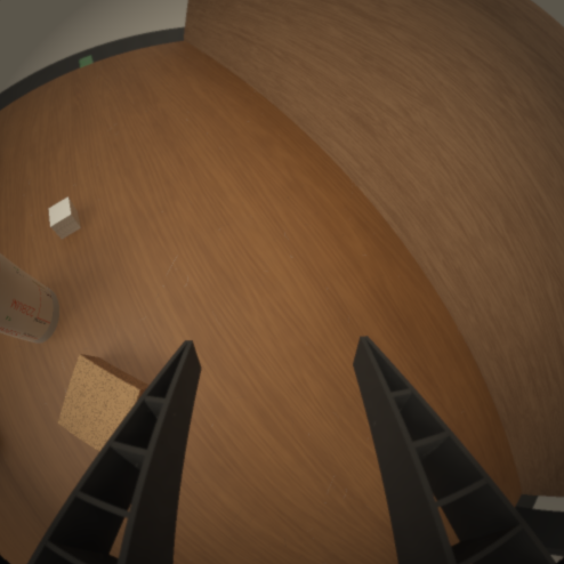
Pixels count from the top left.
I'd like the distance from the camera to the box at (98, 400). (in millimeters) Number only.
155
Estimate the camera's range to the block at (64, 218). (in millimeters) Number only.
208
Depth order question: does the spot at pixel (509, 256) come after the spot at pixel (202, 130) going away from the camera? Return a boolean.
false
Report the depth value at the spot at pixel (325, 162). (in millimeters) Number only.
390
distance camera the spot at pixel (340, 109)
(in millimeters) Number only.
321
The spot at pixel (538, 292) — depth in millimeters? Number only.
200
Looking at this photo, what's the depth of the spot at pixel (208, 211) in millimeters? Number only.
296
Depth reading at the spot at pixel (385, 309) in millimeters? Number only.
315
